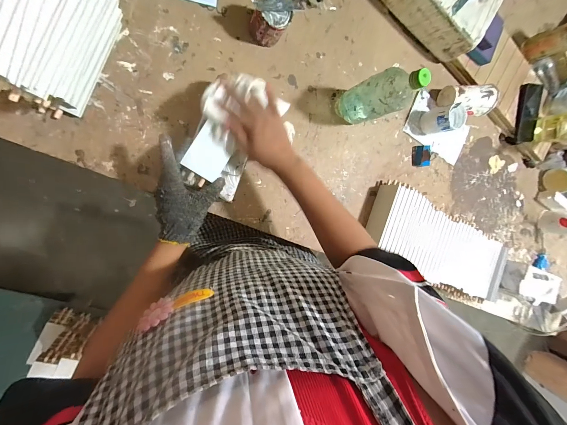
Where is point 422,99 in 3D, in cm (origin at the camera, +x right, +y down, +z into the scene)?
(39.0, -31.8, 70.6)

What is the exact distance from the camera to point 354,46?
620 mm

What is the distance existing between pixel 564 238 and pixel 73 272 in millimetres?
2228

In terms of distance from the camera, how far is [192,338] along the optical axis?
0.222 metres

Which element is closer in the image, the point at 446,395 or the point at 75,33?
the point at 446,395

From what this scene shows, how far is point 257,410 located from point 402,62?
0.788 metres

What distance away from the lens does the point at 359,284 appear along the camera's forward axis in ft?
0.957

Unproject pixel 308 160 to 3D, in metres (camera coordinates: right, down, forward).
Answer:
(0.059, -0.121, 0.589)

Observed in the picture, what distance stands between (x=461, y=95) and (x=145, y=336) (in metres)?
0.876

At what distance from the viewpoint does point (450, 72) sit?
0.723m

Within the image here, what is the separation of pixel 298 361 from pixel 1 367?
57.51 inches

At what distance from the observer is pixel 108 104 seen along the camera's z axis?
438mm

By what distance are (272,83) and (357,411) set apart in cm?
56.3

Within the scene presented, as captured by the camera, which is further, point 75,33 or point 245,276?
point 75,33

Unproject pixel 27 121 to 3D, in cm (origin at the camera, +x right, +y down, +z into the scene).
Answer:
(-40.7, -14.5, 40.0)

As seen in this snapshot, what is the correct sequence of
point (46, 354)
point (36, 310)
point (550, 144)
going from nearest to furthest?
point (46, 354) < point (550, 144) < point (36, 310)

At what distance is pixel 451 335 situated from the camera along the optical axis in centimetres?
22.6

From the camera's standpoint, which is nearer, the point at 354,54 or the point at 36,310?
the point at 354,54

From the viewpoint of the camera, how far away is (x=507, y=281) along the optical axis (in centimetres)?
82.9

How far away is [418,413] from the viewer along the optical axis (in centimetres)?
17.9

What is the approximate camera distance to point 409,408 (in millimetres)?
180

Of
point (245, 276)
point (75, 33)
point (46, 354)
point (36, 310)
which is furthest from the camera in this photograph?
point (36, 310)

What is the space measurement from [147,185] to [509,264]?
109.3 centimetres
